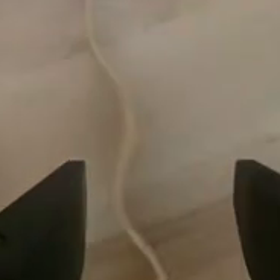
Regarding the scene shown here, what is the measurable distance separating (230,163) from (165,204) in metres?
0.024

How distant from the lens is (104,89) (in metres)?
0.149

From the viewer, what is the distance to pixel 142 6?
0.484 feet

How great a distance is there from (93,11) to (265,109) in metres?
0.062

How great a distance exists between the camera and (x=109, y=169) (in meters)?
0.151

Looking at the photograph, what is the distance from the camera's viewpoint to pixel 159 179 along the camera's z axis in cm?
15.5

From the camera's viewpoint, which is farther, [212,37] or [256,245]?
[212,37]

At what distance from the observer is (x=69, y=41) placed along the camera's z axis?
146mm

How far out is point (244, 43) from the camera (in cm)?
15.3

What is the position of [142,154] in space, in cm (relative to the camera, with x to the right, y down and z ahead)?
(0.0, 0.4, 15.3)

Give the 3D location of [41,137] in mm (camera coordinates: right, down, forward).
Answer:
(-30, -1, 148)

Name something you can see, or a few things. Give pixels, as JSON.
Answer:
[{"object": "tan rubber band", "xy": [12, 90]}]

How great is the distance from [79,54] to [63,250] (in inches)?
3.16

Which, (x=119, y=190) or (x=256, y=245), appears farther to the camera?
(x=119, y=190)

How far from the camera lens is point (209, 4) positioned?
150 millimetres

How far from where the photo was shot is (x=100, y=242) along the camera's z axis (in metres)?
0.154

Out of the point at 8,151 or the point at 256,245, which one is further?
the point at 8,151
